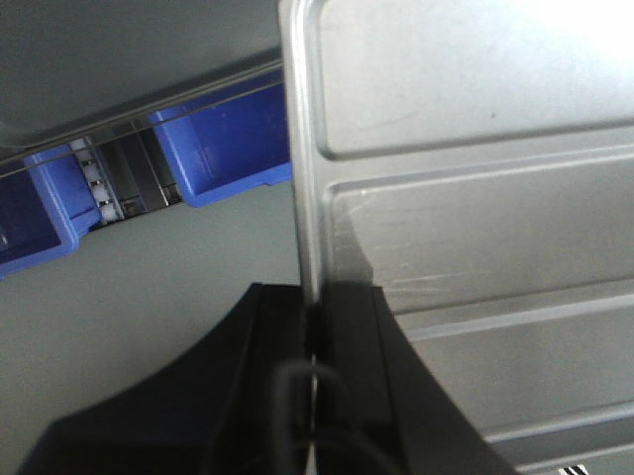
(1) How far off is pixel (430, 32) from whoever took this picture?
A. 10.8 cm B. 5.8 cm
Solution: A.
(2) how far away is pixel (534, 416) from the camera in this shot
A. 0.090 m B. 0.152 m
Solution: B.
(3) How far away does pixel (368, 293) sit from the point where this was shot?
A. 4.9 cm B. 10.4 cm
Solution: B.
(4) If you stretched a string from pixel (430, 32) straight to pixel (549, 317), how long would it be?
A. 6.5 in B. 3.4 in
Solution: B.
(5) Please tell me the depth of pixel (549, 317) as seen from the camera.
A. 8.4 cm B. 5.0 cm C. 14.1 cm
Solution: C.
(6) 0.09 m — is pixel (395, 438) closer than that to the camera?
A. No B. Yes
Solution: B.
